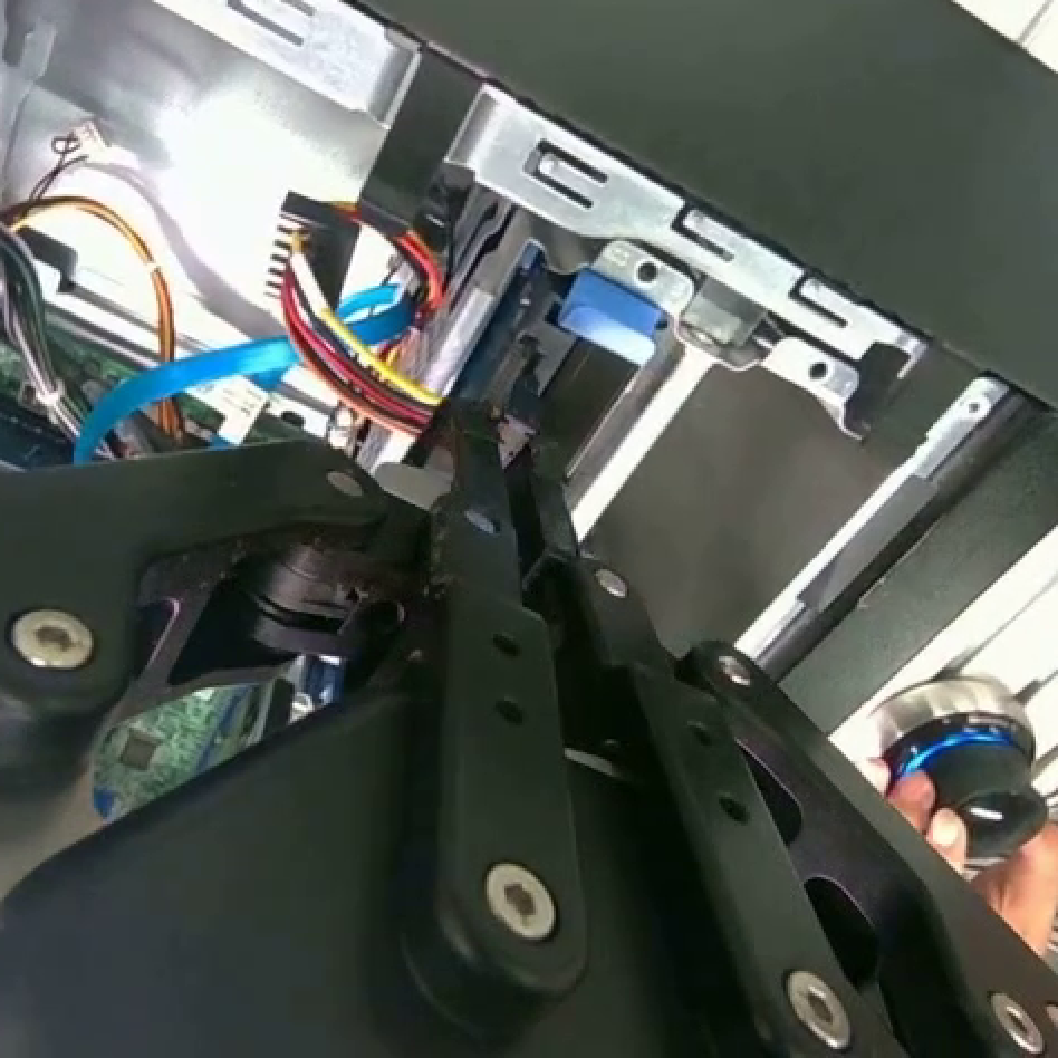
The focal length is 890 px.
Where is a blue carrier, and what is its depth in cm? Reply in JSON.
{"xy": [617, 315], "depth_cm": 14.7}
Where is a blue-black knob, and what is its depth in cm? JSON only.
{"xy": [958, 757], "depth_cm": 37.4}
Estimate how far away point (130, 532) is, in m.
0.09
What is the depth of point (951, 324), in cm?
13.4
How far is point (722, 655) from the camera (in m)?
0.12
